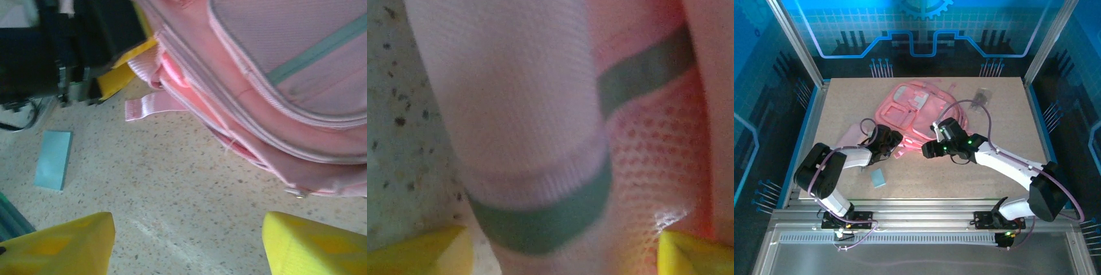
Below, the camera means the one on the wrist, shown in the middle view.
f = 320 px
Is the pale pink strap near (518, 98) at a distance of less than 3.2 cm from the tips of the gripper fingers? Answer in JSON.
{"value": false}

